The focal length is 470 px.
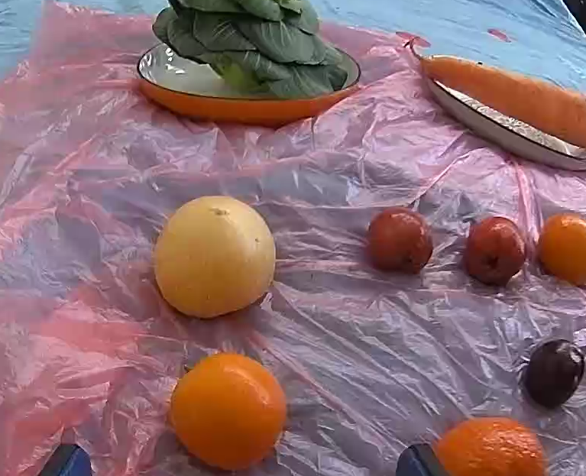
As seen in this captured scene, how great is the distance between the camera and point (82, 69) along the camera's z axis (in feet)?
1.14

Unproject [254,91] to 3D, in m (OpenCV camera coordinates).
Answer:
(-0.025, -0.106, 0.325)

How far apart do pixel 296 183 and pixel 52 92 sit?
21.1 cm

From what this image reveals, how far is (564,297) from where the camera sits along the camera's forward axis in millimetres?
223

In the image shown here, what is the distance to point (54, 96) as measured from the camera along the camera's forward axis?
12.19 inches

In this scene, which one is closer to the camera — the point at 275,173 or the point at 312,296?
the point at 312,296

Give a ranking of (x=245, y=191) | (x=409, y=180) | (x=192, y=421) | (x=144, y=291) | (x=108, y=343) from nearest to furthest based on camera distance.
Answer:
(x=192, y=421) → (x=108, y=343) → (x=144, y=291) → (x=245, y=191) → (x=409, y=180)

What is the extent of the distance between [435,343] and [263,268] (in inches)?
3.12

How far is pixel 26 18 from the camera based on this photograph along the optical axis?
0.50 metres

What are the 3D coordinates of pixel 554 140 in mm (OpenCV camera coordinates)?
(224, -92, 353)

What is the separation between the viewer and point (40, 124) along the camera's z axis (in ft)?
0.90

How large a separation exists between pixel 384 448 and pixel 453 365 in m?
0.05

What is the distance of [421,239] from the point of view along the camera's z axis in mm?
218

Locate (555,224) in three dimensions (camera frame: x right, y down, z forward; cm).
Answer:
(15.0, -1.4, 23.9)

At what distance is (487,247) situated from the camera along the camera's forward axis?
0.22 metres

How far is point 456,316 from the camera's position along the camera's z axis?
0.20 metres

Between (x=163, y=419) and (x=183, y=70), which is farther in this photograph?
(x=183, y=70)

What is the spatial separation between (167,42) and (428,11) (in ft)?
1.63

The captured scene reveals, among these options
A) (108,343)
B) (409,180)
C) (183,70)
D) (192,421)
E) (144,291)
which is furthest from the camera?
(183,70)

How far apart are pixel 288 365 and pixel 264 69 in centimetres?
21.1

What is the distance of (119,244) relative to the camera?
199mm

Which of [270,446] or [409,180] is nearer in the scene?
[270,446]

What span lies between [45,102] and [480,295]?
1.023ft
